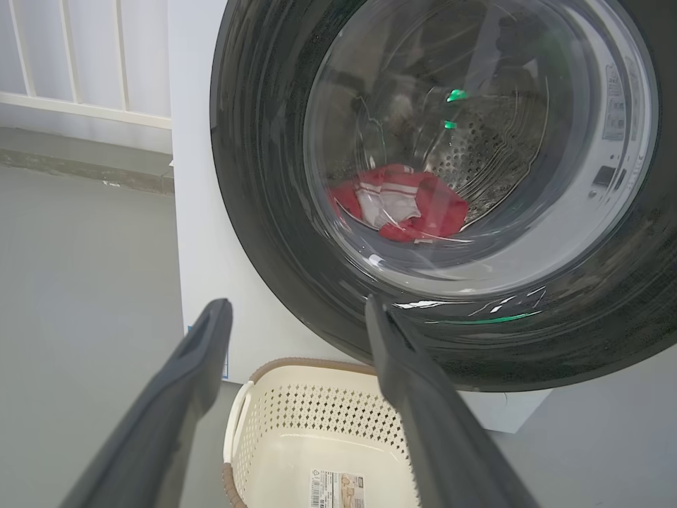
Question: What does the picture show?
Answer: A gripper is in front of a front-loading washing machine with red and white clothing inside, and a cream basket sits on the floor below.

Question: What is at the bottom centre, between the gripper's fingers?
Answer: It is an empty plastic basket with small holes in its sides.

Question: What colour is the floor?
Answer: Grey

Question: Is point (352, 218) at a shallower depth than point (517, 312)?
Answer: nope

